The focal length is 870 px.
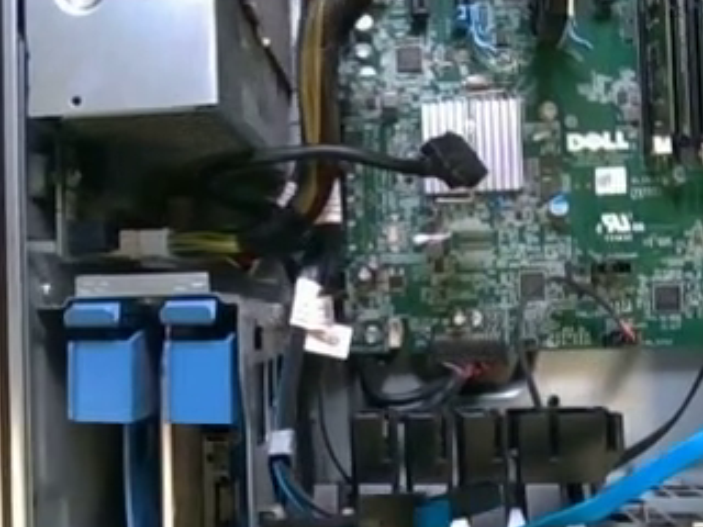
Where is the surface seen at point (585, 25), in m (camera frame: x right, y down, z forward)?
(0.105, -0.108, 0.406)

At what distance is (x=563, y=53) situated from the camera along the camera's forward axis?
40.6 centimetres

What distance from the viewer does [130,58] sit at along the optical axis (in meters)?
0.268

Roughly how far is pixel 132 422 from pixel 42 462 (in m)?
0.034

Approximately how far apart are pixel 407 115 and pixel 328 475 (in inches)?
6.77

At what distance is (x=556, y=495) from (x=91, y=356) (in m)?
0.175

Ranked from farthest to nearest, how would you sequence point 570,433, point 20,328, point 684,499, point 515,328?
point 515,328
point 684,499
point 570,433
point 20,328

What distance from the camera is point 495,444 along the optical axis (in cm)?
32.6

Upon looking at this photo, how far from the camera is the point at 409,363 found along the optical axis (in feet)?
1.358

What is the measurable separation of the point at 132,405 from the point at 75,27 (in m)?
0.122

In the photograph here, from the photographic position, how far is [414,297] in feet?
1.325

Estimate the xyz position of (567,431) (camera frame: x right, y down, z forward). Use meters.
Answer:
(0.079, 0.062, 0.323)

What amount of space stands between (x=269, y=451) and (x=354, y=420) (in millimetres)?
35

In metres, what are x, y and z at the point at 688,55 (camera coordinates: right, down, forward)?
(0.146, -0.090, 0.393)

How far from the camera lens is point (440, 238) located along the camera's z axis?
15.91 inches

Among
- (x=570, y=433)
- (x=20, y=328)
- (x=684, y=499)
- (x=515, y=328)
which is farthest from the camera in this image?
(x=515, y=328)

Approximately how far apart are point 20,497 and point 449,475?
0.154m

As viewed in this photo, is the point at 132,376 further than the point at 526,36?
No

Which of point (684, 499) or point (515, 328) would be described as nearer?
point (684, 499)

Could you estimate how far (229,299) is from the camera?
0.274 metres

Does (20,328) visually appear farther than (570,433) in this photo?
No

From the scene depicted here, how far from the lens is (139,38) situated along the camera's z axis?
26.8cm

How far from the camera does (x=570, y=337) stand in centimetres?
39.9
